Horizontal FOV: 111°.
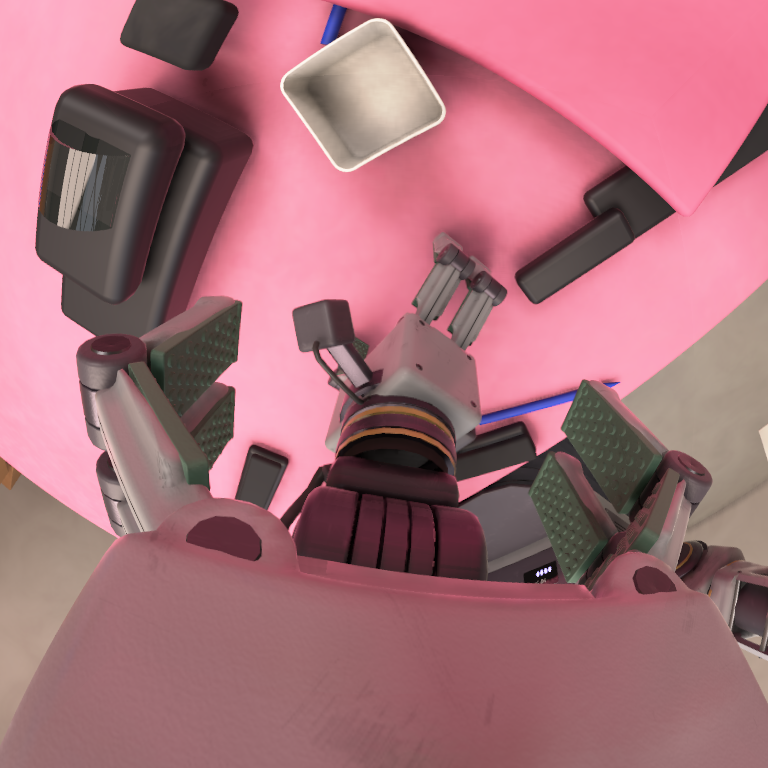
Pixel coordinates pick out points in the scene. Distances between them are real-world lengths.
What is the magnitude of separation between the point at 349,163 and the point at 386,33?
96 millimetres

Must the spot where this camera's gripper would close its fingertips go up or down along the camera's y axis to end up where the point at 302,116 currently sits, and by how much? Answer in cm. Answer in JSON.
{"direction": "up", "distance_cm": 16.5}

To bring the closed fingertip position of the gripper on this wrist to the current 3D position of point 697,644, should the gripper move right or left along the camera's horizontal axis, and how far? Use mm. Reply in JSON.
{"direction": "right", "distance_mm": 32}

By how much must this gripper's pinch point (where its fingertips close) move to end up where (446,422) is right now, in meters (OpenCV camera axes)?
(0.026, 0.011, 0.071)

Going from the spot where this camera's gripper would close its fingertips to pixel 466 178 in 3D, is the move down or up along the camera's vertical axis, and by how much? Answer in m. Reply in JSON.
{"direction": "up", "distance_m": 0.156}

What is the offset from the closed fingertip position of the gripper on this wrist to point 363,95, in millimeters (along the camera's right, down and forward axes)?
(-21, -206, 92)

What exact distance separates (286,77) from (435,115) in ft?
0.34

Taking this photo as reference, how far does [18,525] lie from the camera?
1.56 metres

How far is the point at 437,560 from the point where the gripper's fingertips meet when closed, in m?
0.06

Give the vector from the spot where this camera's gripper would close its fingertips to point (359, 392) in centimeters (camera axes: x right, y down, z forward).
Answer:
(-1.9, -0.4, 8.0)

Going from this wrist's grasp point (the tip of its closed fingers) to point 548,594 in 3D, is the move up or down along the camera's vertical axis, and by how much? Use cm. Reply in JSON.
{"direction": "down", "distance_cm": 1.9}

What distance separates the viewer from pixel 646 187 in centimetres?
22.0

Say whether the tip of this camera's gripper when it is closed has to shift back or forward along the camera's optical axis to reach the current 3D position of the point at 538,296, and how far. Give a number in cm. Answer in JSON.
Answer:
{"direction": "forward", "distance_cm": 15.0}

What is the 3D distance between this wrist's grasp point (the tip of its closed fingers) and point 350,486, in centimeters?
6.5

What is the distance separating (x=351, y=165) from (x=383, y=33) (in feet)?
0.32

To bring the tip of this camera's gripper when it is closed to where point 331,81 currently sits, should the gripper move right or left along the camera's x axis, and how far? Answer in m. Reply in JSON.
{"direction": "left", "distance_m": 0.043}

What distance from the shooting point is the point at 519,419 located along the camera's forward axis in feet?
1.31

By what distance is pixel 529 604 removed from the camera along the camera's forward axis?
36 mm

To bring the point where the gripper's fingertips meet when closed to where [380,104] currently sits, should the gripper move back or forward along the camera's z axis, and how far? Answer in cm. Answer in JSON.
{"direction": "forward", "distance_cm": 9.6}

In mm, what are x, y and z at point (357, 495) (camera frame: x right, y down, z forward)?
(-11, 46, 158)
